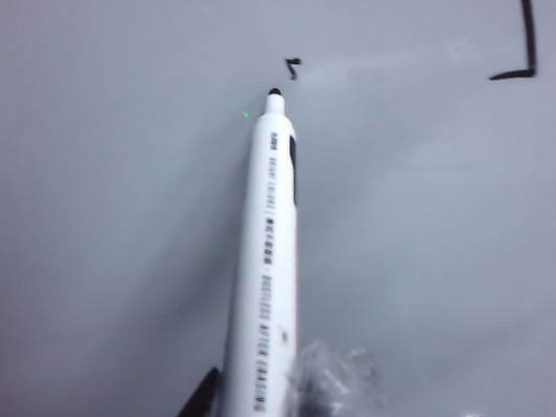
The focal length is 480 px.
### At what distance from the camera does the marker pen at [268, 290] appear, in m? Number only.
0.103

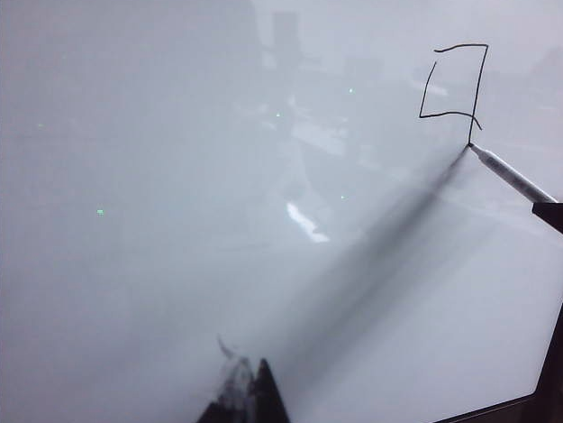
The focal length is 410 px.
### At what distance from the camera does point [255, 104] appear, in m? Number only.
0.347

